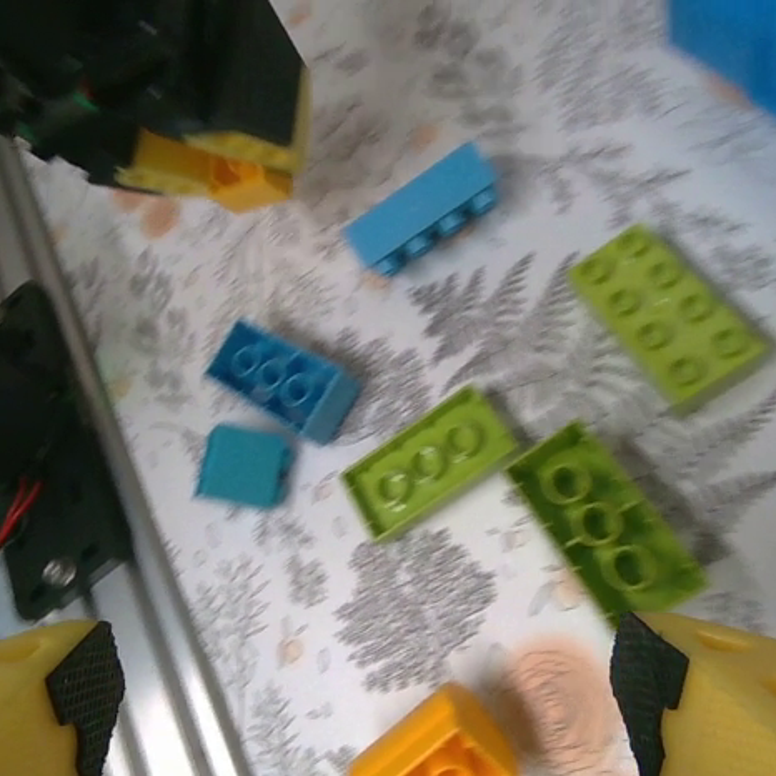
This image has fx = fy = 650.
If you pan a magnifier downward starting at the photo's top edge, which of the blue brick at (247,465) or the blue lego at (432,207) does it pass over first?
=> the blue lego
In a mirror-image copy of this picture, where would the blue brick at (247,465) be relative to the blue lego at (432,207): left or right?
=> right
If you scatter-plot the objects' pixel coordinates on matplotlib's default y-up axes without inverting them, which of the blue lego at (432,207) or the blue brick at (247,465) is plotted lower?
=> the blue lego
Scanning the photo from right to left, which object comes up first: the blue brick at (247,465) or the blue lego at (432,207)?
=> the blue lego
